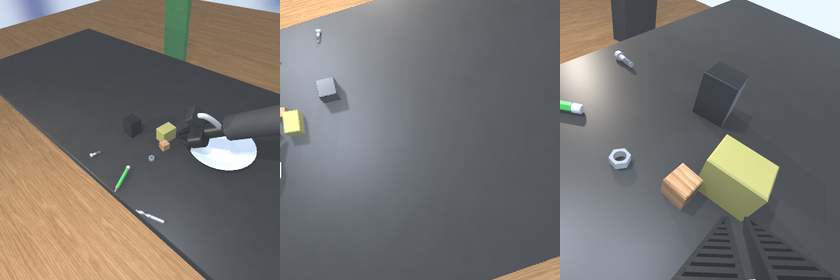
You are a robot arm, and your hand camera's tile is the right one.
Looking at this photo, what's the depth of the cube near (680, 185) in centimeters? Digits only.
14.1
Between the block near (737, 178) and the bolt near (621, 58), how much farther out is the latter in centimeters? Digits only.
13.3
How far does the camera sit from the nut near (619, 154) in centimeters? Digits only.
16.8
